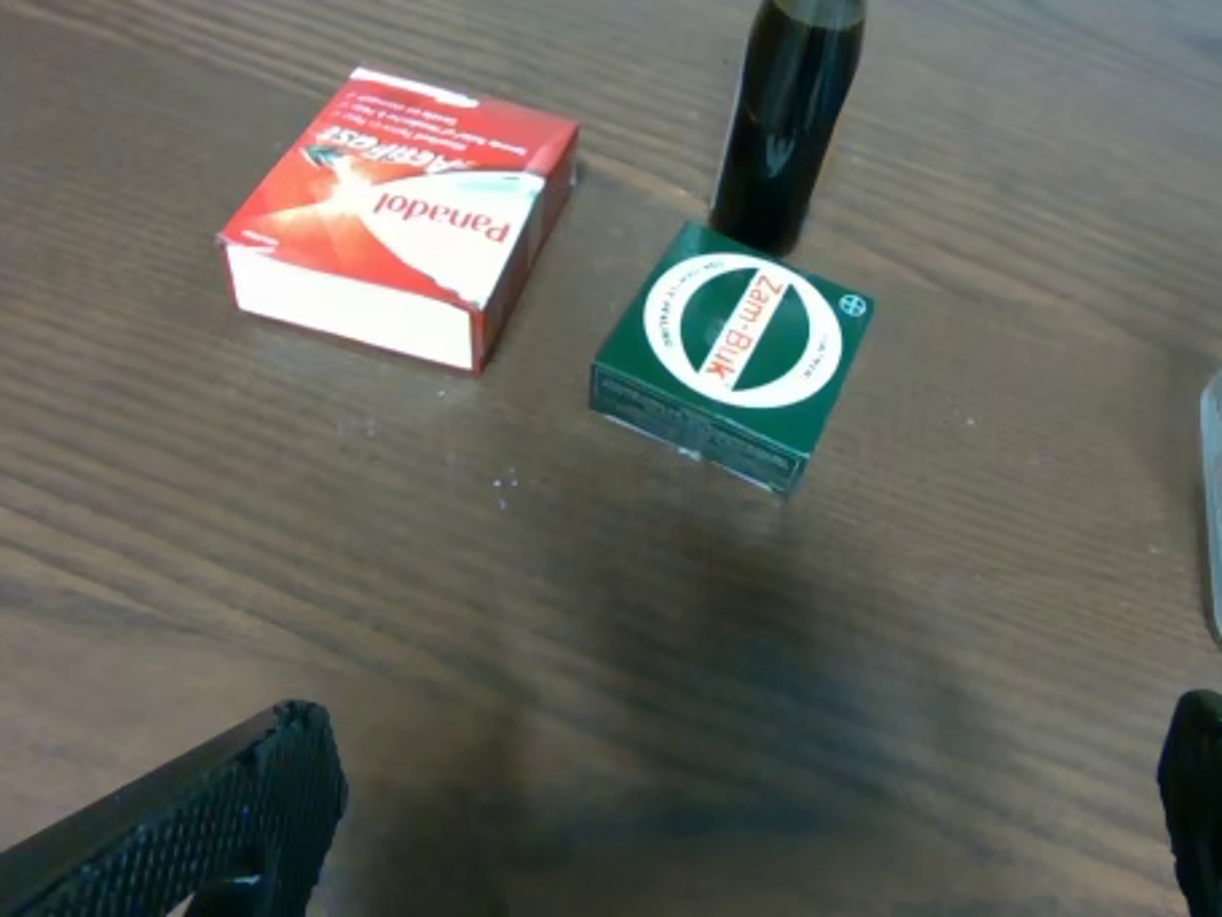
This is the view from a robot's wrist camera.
If the robot picked up the red Panadol box at x=387, y=231, it would carry it to the green box at x=727, y=355 by moving it to the right in the frame.
To reach the small dark bottle, the red Panadol box at x=387, y=231 would have to move horizontally in the image, toward the right.
The small dark bottle is the target; the vertical direction the red Panadol box at x=387, y=231 needs to travel in the image is up.
